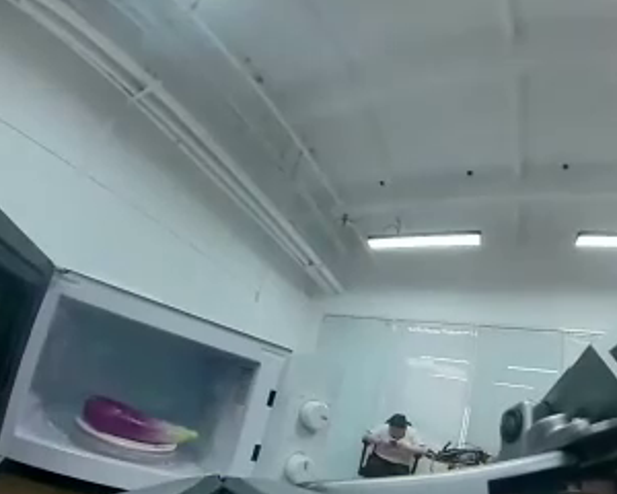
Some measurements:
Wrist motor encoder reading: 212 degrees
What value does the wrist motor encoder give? 212 degrees
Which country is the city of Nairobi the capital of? Nairobi is the capital of Kenya.
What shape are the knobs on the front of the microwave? Round
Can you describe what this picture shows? An open microwave with a purple eggplant on a plate inside stands in a white room, with a person in a dark cap in the background and part of a gripper at the right edge.
Please compute the straight-line distance between the surface at (x=334, y=56) and the eggplant seen at (x=120, y=416). Around 320 cm.
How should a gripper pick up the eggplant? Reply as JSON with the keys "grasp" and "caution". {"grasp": "close the jaws gently around the middle of the body", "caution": "avoid squeezing hard or bumping the microwave walls and the plate"}
